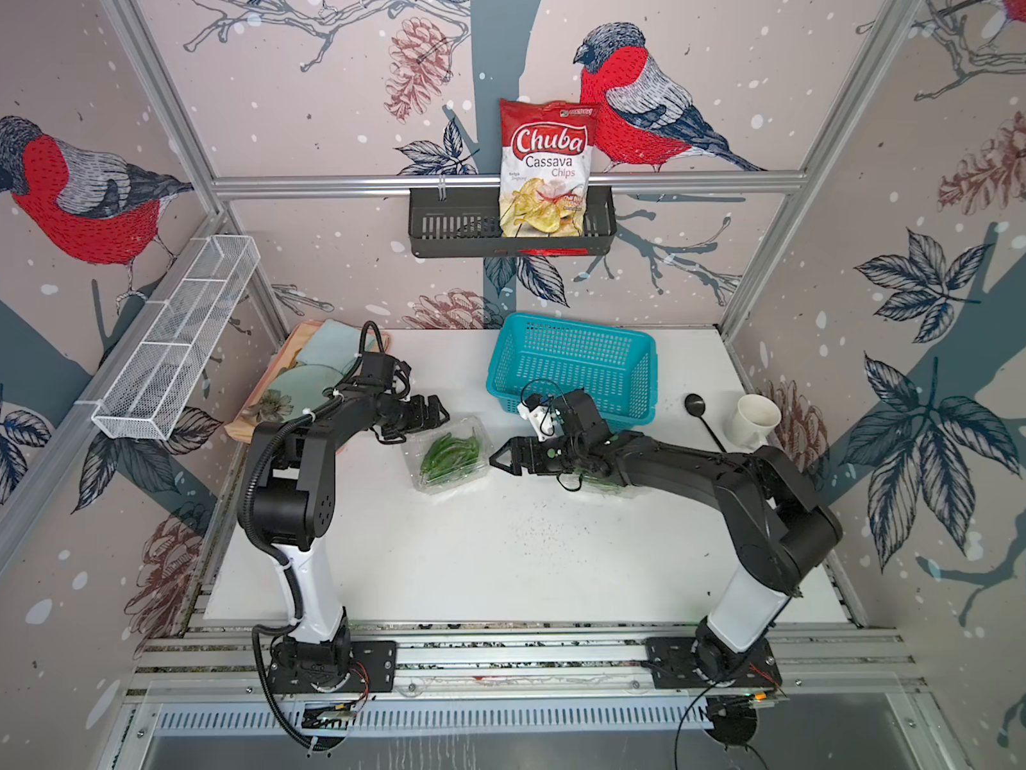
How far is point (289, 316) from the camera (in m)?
1.225
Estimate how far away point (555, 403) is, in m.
0.763
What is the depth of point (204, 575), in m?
0.887
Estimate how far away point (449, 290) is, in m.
1.178
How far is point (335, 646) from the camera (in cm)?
65.4
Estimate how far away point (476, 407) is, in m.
1.072
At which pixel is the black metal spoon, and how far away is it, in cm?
(693, 403), 105.4 cm
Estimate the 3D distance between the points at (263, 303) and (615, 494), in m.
0.934
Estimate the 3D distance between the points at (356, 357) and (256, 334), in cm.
48.2
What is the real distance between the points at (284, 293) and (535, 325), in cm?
63.4
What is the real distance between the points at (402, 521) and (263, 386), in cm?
47.7
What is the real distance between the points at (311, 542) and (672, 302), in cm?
103.5
